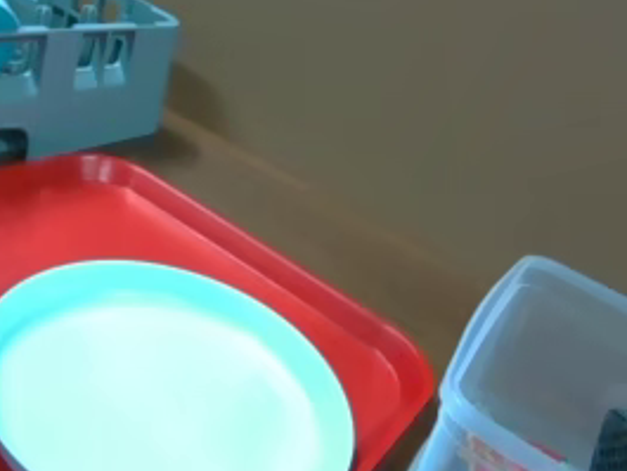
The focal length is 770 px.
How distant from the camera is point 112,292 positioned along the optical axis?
0.43 metres

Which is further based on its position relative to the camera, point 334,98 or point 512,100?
point 334,98

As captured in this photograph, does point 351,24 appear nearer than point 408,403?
No

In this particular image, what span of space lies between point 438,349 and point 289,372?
0.448ft

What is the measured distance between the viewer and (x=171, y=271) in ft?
1.49

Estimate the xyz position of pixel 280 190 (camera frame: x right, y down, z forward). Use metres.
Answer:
(-0.030, -0.039, 0.653)

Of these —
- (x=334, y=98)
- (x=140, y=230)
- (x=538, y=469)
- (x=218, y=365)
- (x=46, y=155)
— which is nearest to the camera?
(x=538, y=469)

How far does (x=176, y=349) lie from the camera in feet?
1.37

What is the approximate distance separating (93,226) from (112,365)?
0.14 meters

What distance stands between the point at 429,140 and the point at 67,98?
0.29 meters

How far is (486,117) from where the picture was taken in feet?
1.99

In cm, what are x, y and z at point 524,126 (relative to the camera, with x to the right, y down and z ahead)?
(15.7, -8.3, 59.9)

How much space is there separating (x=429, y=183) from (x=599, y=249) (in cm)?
13.5

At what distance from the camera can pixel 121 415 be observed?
360mm

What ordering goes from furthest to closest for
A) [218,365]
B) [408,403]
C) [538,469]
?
1. [408,403]
2. [218,365]
3. [538,469]

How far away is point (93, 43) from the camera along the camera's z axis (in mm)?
559

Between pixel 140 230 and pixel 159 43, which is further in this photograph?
pixel 159 43

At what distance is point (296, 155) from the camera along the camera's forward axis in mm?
688

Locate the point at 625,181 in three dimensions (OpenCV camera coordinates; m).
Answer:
(0.222, -0.041, 0.580)

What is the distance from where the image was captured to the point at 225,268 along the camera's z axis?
0.51 meters

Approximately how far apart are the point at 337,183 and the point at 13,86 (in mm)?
293

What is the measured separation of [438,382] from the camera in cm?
46.9

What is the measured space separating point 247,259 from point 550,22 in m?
0.28
